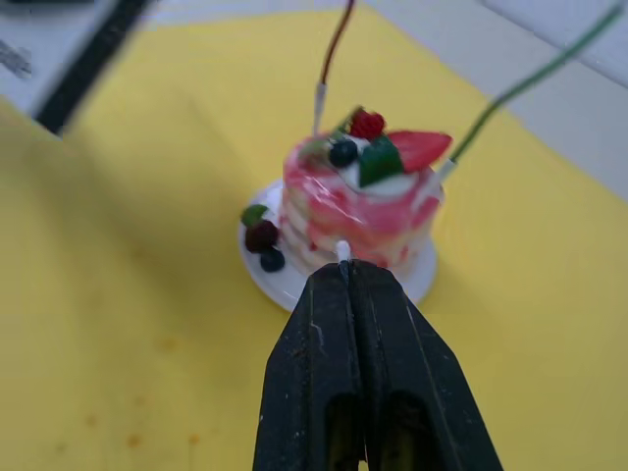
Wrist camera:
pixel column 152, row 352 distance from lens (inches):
7.2
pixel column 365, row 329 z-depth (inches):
2.7
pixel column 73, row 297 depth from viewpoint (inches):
7.6
